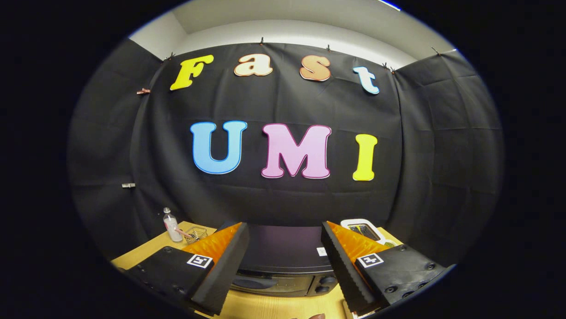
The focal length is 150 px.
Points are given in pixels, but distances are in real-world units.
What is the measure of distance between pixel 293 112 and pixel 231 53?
66.7 cm

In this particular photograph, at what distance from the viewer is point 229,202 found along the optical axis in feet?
2.41

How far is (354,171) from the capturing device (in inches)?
30.41

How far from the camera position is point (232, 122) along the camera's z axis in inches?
29.10

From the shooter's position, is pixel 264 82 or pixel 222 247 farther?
pixel 264 82

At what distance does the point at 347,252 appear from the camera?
0.259 ft

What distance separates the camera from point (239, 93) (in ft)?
2.42

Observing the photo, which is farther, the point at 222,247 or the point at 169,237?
the point at 169,237

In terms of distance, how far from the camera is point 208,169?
730 millimetres

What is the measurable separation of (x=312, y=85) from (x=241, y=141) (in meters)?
0.54

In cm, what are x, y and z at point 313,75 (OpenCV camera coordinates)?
(18.3, -57.6, 76.4)

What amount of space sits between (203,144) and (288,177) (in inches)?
19.23

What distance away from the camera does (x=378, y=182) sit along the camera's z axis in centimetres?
78.5

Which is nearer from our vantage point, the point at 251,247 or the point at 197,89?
the point at 251,247

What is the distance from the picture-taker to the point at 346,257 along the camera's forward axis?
0.07 metres

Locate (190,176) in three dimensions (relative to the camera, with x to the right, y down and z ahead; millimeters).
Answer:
(-512, 105, 719)

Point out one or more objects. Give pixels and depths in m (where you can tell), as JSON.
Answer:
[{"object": "small wire basket", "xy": [196, 233]}, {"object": "toaster oven", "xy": [281, 260], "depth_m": 0.245}, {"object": "clear bottle", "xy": [172, 225]}, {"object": "wooden table", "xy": [136, 253]}]

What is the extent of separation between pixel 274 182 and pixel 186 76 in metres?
0.98
